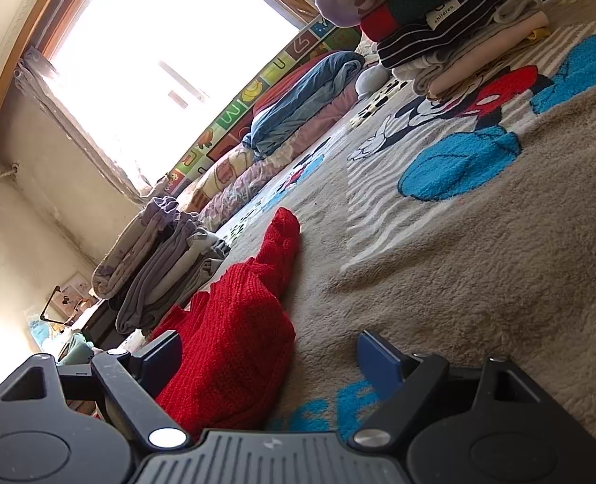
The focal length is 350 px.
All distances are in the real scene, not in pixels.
### Please estimate how far the spot at pixel (x=404, y=105) lies from the spot at pixel (x=500, y=329).
0.432 metres

### What is the direct line distance between the spot at pixel (x=447, y=324) and the spot at pixel (x=541, y=441)?
0.070 metres

### The spot at pixel (x=38, y=269) vs the spot at pixel (x=500, y=329): is the first one farther from the camera?
yes

### Depth to the spot at pixel (x=226, y=21), please.
1.614 metres

### Can you tell if the spot at pixel (x=541, y=441) is closer to the camera than the spot at pixel (x=447, y=324)?
yes

